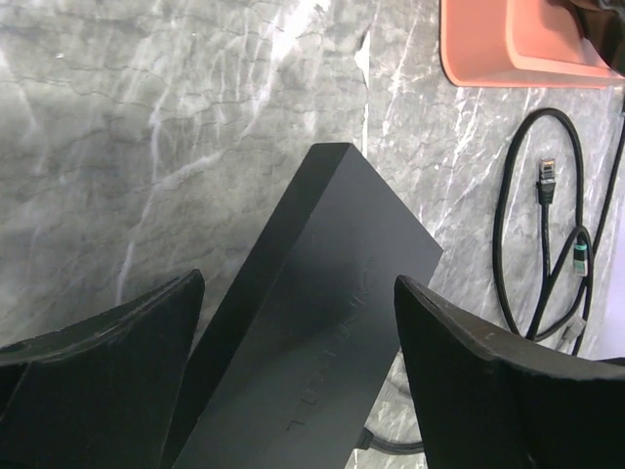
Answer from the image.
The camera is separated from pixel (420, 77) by 22 cm.
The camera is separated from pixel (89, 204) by 13 cm.
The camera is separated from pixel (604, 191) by 51 cm.
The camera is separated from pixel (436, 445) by 10 cm.
